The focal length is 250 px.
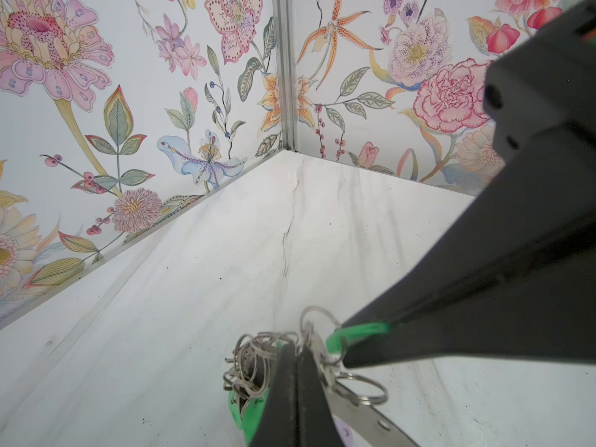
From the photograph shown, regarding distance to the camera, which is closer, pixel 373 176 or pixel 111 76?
pixel 111 76

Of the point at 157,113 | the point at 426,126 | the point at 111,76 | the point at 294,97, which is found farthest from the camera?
the point at 294,97

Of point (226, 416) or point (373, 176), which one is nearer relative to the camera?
point (226, 416)

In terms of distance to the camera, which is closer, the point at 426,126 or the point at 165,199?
the point at 165,199

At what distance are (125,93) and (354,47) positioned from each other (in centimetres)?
47.8

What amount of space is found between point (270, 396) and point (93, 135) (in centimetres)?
47.0

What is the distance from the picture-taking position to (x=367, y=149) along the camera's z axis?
0.671 meters

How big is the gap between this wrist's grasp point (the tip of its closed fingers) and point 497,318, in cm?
6.7

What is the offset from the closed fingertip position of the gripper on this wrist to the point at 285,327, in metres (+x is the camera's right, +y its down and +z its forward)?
(-0.014, 0.072, 0.218)

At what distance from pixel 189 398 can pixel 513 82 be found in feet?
1.074

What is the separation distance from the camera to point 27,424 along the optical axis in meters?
0.248

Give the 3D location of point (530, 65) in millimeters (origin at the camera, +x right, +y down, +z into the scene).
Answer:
(58, -37, 62)

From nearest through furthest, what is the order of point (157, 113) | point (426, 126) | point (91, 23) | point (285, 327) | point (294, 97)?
point (285, 327), point (91, 23), point (157, 113), point (426, 126), point (294, 97)

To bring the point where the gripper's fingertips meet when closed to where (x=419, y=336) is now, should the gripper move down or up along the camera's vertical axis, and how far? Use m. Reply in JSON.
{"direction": "up", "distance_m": 0.020}

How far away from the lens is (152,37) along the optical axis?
1.330 ft

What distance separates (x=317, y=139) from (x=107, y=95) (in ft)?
1.670

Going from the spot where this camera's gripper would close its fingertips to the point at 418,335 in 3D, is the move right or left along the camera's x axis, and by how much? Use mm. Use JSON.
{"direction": "right", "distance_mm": 34}

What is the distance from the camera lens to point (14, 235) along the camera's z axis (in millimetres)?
341

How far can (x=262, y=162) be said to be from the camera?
2.396 ft

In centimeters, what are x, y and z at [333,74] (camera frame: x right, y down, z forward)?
(8.9, -35.1, 62.2)

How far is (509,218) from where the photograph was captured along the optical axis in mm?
57

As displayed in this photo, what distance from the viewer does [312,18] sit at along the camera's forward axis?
1.918 ft

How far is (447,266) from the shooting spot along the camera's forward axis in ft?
0.211

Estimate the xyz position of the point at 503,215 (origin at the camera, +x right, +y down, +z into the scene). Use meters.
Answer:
(0.047, -0.002, 0.058)

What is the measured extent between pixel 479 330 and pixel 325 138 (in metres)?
0.715

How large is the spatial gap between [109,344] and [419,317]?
37.1cm

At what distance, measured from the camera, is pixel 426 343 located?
0.066 m
